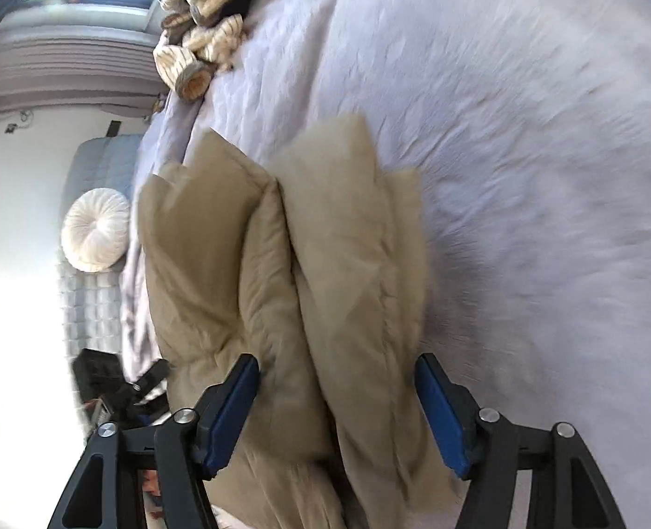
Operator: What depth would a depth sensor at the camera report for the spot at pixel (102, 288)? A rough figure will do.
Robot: 100cm from the camera.
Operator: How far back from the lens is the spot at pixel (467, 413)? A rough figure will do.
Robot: Roughly 7cm.
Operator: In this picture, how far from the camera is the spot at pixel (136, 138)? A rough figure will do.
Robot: The camera is 130cm from the spot at pixel (136, 138).
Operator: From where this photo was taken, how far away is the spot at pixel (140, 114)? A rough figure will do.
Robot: 160cm or so.
